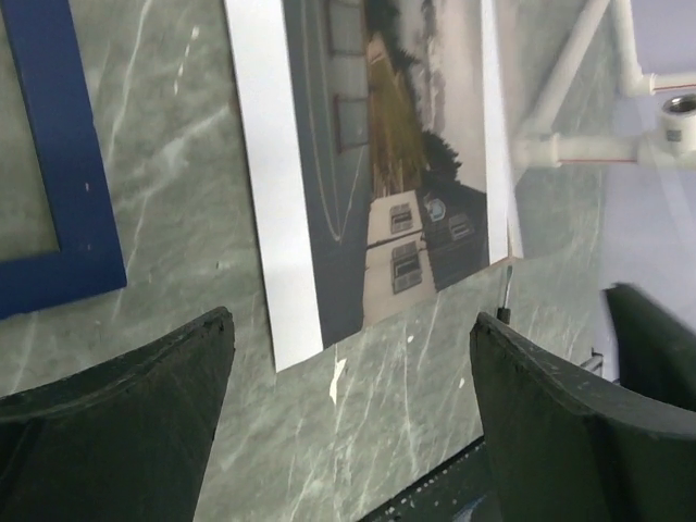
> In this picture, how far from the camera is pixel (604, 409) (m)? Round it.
0.07m
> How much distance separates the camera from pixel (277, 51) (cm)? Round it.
26cm
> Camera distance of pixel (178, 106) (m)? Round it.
0.23m
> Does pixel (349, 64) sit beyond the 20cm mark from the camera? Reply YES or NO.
YES
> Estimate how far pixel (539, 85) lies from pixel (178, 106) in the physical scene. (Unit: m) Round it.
0.43m
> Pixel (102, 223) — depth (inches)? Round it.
8in
